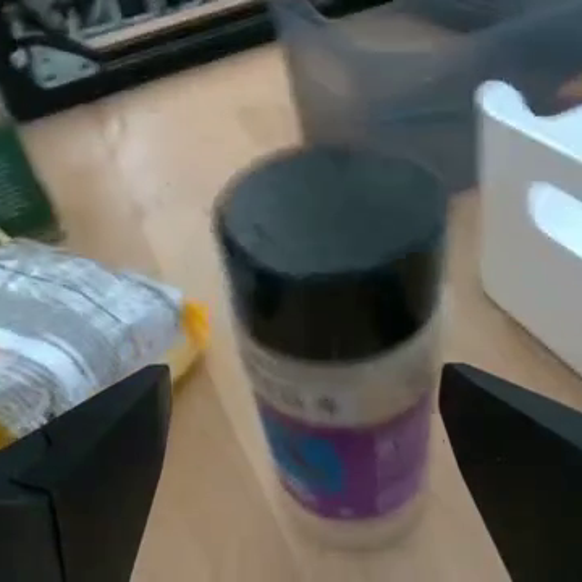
Side of the purple label at pixel (351, 464) with respect to the end effector: left or right?
Right
How far is the purple label at pixel (351, 464) displaced vertically from the end effector's aim, in the end effector frame? (Unit: meters)
0.024 meters down
